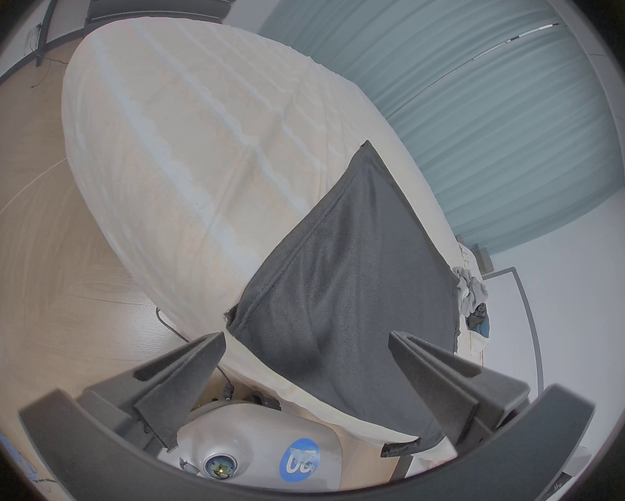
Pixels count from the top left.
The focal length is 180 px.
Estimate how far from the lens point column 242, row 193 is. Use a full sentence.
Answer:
Point column 242, row 193 appears at a camera distance of 13.2 cm.
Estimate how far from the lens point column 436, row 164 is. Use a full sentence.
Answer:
Point column 436, row 164 appears at a camera distance of 125.7 cm.
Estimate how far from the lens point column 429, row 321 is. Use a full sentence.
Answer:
Point column 429, row 321 appears at a camera distance of 30.2 cm.
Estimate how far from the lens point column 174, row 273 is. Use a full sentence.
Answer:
Point column 174, row 273 appears at a camera distance of 10.9 cm.
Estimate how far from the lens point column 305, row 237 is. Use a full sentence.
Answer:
Point column 305, row 237 appears at a camera distance of 15.5 cm.
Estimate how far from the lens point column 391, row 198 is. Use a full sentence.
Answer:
Point column 391, row 198 appears at a camera distance of 34.7 cm.
